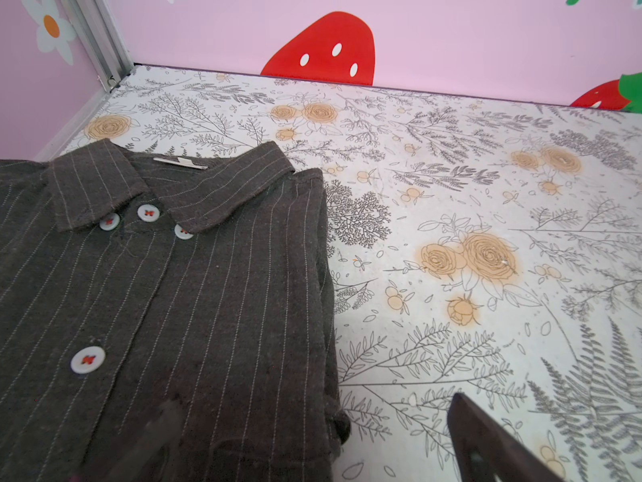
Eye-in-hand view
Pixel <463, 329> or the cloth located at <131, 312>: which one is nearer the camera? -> the cloth located at <131, 312>
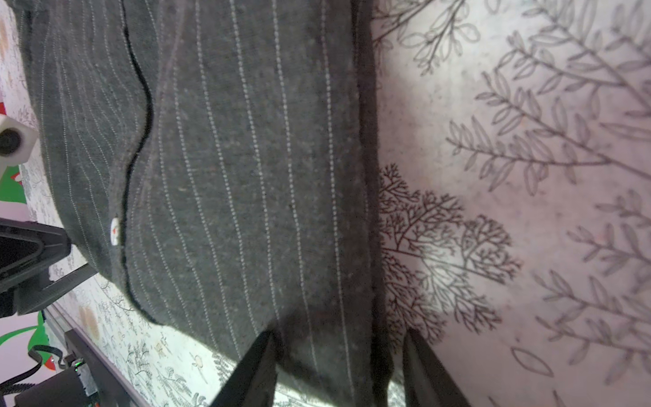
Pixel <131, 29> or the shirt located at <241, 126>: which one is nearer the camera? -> the shirt located at <241, 126>
